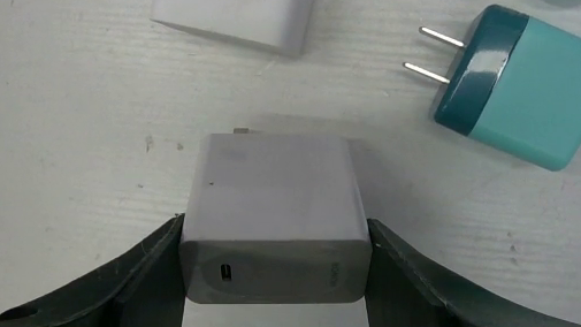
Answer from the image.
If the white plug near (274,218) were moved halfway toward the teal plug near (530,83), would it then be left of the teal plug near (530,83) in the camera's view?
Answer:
Yes
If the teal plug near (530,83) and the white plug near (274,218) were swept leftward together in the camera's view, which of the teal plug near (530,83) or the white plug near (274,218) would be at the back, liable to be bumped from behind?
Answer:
The teal plug
